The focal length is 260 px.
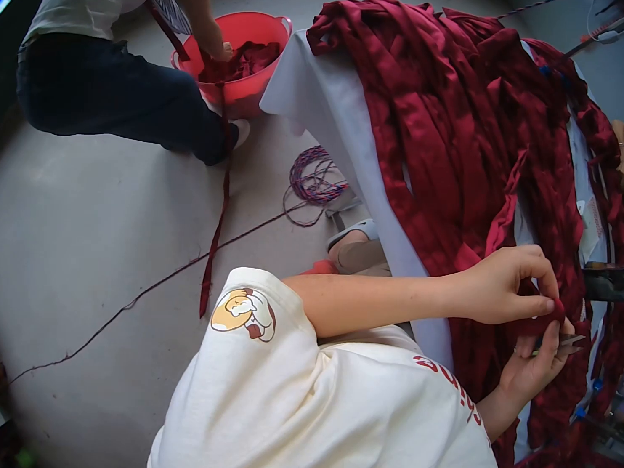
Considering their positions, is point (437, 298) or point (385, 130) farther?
point (385, 130)

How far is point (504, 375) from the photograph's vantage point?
0.691ft

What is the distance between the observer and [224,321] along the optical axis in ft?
0.54

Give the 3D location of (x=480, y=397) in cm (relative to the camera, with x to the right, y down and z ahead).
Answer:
(27.6, 26.2, 29.0)

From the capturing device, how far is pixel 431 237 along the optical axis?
1.093ft

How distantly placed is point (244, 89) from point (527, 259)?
992 millimetres

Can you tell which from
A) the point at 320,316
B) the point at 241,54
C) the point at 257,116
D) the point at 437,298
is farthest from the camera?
the point at 257,116

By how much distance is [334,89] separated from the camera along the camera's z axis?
0.33 meters

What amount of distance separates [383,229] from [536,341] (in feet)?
0.84

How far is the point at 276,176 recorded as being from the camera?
1090 millimetres

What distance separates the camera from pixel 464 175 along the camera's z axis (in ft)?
0.92

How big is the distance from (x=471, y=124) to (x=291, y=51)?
319 millimetres

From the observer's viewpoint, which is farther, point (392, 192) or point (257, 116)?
point (257, 116)

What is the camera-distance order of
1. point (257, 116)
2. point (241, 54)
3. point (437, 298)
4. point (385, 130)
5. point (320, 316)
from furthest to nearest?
1. point (257, 116)
2. point (241, 54)
3. point (385, 130)
4. point (320, 316)
5. point (437, 298)

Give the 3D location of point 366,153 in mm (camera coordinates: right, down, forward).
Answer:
(73, -110, 335)

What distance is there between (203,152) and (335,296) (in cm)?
92.2

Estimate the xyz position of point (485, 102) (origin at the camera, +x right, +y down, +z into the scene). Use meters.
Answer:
(0.269, -0.210, 0.298)

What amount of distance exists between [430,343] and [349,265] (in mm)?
477

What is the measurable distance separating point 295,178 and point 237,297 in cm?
94.9

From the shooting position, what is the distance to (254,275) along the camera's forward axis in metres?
0.21

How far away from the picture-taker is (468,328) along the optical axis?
1.029 ft

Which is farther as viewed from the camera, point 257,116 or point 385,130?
point 257,116

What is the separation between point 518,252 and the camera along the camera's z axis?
0.18m
